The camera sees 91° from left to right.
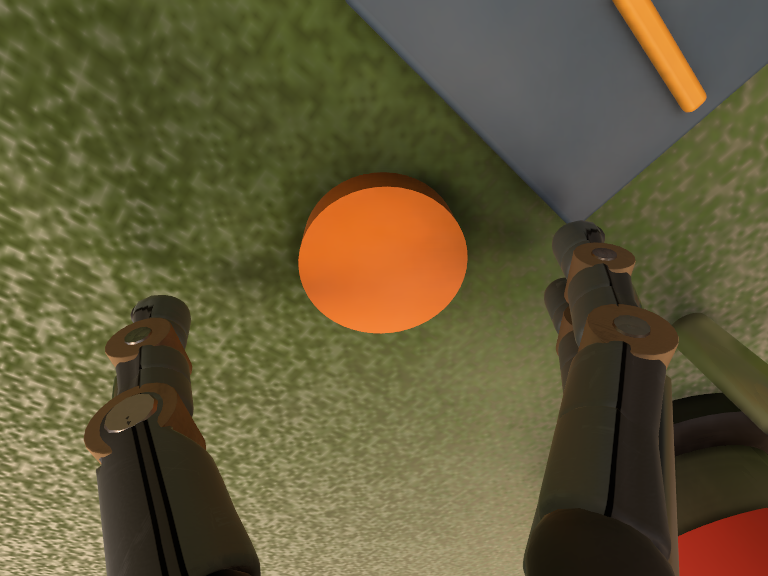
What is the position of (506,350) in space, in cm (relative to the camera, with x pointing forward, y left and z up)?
(17.0, -5.5, -2.8)

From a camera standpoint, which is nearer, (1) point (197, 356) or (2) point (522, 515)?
(1) point (197, 356)

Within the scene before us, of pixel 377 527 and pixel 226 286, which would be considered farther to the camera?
pixel 377 527

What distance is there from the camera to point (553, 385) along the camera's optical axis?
0.610 ft

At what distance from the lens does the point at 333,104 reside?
11.0 cm

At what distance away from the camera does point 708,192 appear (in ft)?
0.44

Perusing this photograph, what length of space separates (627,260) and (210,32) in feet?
0.39

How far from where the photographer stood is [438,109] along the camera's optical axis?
4.42 inches

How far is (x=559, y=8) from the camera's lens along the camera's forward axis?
9.4cm

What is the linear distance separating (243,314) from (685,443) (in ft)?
0.73

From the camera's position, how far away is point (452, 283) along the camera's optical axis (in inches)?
5.14

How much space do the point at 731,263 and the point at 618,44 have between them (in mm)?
109

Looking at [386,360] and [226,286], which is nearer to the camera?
[226,286]

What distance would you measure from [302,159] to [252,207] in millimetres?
24

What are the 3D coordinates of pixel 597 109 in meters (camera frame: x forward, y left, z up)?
(0.108, -0.061, 0.051)

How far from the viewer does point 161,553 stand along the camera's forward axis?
52 mm

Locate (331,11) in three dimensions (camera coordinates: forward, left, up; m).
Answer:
(0.097, 0.014, 0.072)

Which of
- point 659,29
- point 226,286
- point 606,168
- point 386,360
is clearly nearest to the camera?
point 659,29

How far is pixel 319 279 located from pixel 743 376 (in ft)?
0.52

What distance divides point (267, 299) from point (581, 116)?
121mm

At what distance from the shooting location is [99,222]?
12.4 centimetres

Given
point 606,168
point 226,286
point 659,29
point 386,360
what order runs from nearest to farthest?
point 659,29
point 606,168
point 226,286
point 386,360

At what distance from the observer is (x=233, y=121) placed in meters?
0.11
